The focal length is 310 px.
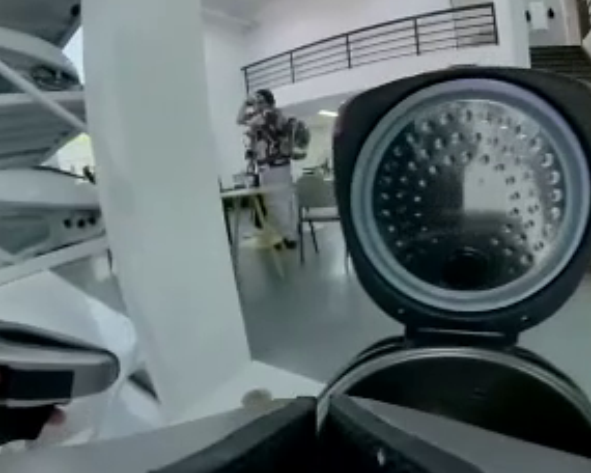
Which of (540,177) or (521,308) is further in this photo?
(521,308)

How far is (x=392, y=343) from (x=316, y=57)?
6622mm

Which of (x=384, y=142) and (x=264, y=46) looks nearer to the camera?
(x=384, y=142)

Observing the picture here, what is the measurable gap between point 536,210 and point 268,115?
2878mm

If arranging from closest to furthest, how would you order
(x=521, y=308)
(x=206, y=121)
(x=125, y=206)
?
(x=521, y=308) < (x=125, y=206) < (x=206, y=121)

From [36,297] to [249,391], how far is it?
1811 millimetres

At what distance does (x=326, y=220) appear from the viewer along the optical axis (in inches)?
102.54

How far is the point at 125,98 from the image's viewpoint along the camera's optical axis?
629 mm

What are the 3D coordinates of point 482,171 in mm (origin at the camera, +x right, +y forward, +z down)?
(171, 257, -62)

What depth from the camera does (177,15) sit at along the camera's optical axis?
0.677 metres

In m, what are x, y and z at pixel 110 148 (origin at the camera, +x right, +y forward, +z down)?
(-0.435, 0.674, -0.208)

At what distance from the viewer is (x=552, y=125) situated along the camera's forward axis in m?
0.208

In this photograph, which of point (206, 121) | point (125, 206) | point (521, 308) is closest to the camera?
point (521, 308)

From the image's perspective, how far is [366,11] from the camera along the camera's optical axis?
16.402 ft

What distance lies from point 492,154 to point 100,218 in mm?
1011

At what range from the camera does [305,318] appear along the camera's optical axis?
1.946 m

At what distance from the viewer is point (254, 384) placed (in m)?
0.569

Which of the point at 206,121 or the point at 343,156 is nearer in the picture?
the point at 343,156

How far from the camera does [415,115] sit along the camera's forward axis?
0.861ft

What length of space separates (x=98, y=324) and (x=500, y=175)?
1477 mm

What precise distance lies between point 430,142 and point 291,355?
1530mm

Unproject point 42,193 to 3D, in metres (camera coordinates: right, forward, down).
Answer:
(-0.676, 0.718, -0.116)

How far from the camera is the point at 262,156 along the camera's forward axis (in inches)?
116.43
